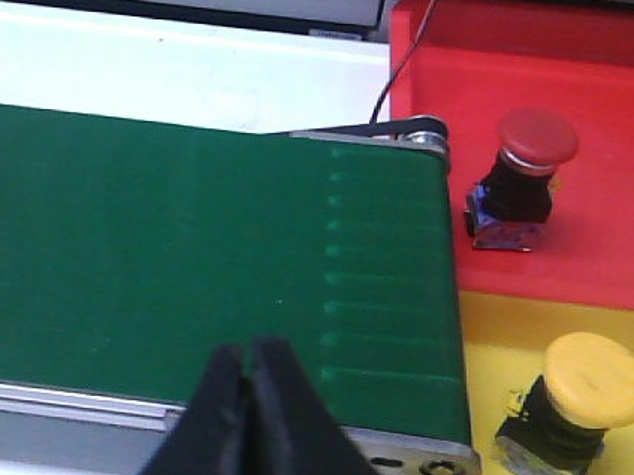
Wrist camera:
**Can you tell me whether the red button at <539, 138> or the yellow button at <595, 381> is closer to the camera?
Options: the red button | the yellow button**
the yellow button

**What would you say the width of the red button at <539, 138> is?
Options: 64mm | 36mm**
36mm

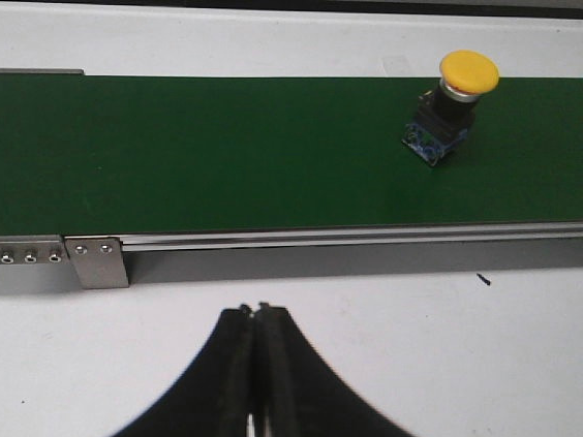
**What would you say the width of the outer yellow button is?
Options: 37mm | 266mm | 138mm | 71mm**
37mm

